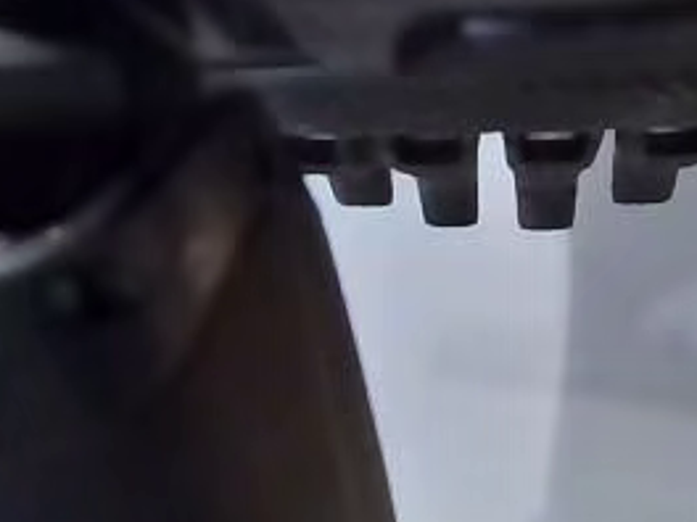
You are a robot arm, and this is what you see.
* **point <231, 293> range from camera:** 62 mm.
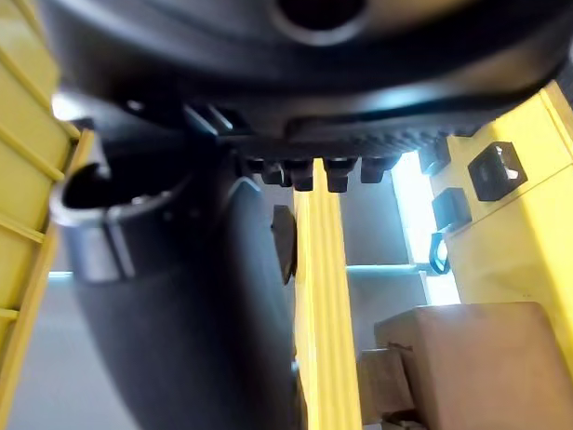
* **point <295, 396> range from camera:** 88 mm.
